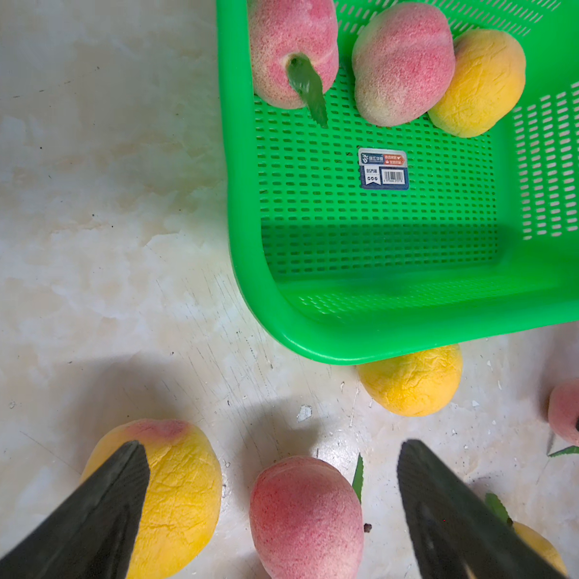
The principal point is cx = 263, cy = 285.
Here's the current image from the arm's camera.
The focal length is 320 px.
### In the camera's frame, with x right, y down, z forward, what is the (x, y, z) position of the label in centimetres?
(10.2, -9.7, 28.8)

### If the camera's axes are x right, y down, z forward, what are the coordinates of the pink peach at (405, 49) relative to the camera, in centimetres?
(9.5, -15.0, 22.4)

